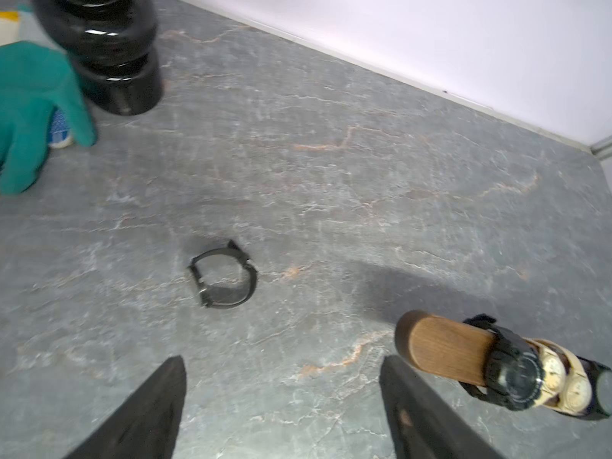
**How far off is the black watch seen at column 513, row 367 from whoever took this picture in mm?**
228

**Relative to my gripper, is the black watch seen at column 513, row 367 on the left or the right?**
right

